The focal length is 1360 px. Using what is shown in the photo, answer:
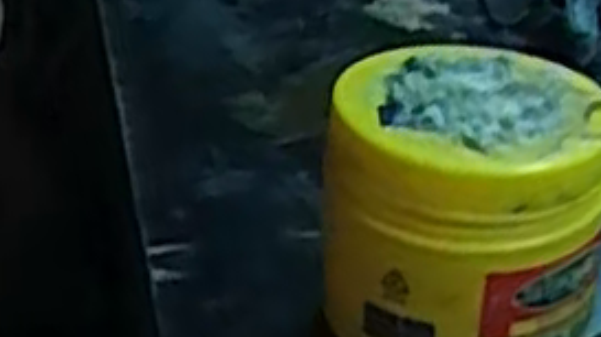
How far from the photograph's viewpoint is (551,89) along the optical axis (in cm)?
43.9

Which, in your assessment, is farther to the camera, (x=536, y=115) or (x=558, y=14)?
(x=558, y=14)

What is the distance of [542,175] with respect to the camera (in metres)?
0.409

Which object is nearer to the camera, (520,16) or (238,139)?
(238,139)

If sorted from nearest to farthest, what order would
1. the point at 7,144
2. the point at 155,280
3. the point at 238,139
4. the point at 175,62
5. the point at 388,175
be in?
the point at 388,175
the point at 155,280
the point at 238,139
the point at 175,62
the point at 7,144

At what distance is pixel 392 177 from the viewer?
0.417m

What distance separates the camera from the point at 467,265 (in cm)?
42.0

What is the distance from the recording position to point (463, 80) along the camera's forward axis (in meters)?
0.444

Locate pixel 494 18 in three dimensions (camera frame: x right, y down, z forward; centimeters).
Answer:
(9.2, -7.1, 65.7)

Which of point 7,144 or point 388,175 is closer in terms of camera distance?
point 388,175

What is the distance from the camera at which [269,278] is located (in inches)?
20.47

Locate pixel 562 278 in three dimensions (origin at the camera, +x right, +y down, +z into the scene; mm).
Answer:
(82, 35, 433)

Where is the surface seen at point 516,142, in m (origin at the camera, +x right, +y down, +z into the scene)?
(0.065, -0.008, 0.417)

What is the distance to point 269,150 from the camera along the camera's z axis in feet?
1.921

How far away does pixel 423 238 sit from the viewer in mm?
415

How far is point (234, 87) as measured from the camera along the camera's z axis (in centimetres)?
62.4

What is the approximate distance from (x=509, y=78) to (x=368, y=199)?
2.53 inches

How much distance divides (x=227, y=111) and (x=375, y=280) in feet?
0.619

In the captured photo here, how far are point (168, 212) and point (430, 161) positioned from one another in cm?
17.2

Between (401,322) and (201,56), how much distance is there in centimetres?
24.8

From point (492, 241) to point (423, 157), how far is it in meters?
0.033

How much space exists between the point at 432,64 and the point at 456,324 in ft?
0.282

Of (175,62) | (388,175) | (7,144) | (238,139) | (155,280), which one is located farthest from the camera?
(7,144)
